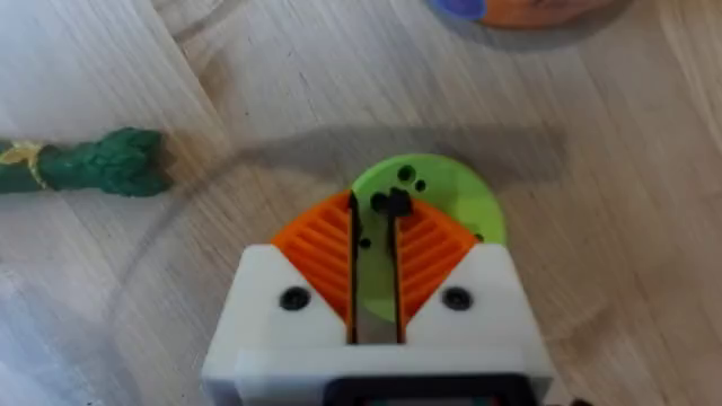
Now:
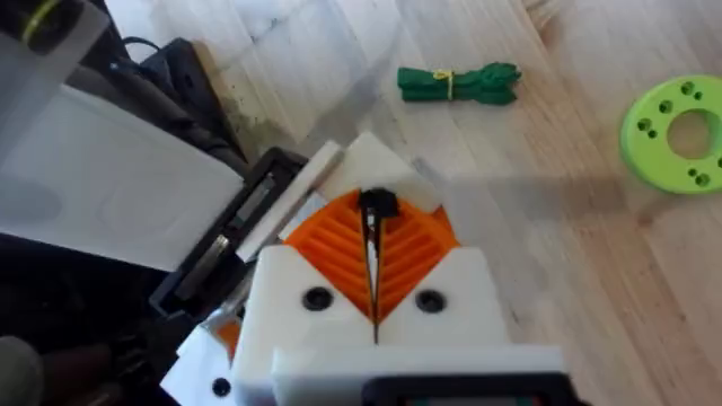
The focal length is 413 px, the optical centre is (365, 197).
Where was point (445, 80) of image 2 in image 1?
[22, 165]
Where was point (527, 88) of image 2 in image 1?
[191, 166]
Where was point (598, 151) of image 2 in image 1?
hidden
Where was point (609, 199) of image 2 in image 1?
hidden
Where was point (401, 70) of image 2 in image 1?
out of view
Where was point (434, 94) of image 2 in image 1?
[15, 188]
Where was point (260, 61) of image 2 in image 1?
out of view
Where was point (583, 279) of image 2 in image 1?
out of view
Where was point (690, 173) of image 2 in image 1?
hidden
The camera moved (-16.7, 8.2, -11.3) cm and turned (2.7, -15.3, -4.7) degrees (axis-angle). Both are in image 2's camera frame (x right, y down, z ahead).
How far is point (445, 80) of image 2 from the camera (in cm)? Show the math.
Same point in image 1: (22, 165)
Lens distortion: small
Without the rotation = (22, 165) rotated by (-2.7, 15.3, 4.7) degrees = (181, 169)
Disparity in x = 181 - 445 = -264 px
Pixels from centre = 181 - 365 = -184 px
Depth = (focal length × move right - pixels from centre × move ahead) / disparity = (413 × (-16.7) - (-184) × (-11.3)) / (-264) = (-6897.1 - 2079.2) / (-264) = -8976.3 / (-264) = 34.0 cm
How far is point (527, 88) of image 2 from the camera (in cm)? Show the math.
Same point in image 1: (191, 166)
Lens distortion: small
Without the rotation = (191, 166) rotated by (-2.7, 15.3, 4.7) degrees = (313, 178)
Disparity in x = 313 - 527 = -214 px
Pixels from centre = 313 - 365 = -52 px
Depth = (focal length × move right - pixels from centre × move ahead) / disparity = (413 × (-16.7) - (-52) × (-11.3)) / (-214) = (-6897.1 - 587.6) / (-214) = -7484.7 / (-214) = 35.0 cm
